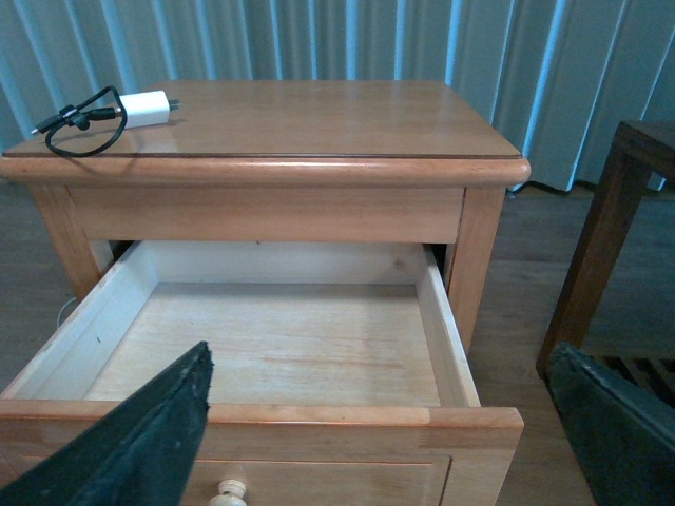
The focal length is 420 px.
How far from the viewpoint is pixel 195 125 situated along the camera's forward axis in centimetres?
45.4

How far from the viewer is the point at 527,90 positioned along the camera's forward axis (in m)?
1.380

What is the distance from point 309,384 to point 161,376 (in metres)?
0.336

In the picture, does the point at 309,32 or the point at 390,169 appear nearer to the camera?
the point at 390,169

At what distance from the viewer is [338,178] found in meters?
0.369

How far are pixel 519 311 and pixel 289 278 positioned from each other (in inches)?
26.79

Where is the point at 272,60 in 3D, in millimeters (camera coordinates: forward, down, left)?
(1310, -620, 205)

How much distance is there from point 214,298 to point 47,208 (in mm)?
199

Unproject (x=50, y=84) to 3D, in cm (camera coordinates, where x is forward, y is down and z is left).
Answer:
(132.1, -55.1, 91.6)

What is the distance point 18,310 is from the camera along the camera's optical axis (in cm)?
100.6

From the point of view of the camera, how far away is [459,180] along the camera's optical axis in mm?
371

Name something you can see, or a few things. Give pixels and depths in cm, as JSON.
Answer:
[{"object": "dark side table", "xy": [634, 157], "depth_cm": 54.0}]

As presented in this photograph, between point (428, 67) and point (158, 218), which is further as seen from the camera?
point (428, 67)

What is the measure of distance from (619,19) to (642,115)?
0.323 m

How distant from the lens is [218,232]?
41.7 centimetres

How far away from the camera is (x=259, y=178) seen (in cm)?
37.0

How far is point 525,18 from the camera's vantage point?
4.232ft

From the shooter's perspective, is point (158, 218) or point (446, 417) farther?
point (158, 218)
